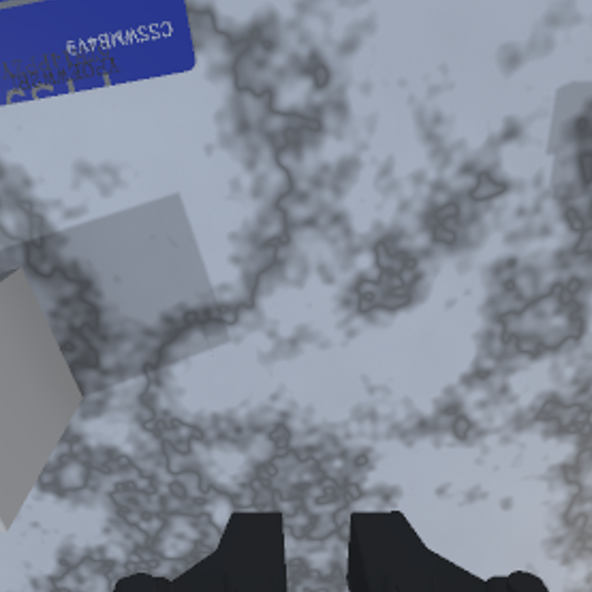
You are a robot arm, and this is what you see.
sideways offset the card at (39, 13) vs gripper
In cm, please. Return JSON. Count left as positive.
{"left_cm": 7.7}
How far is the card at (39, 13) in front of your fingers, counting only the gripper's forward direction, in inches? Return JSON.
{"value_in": 5.1}
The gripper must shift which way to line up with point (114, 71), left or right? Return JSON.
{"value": "left"}
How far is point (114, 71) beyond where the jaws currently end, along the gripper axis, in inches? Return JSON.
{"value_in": 5.1}
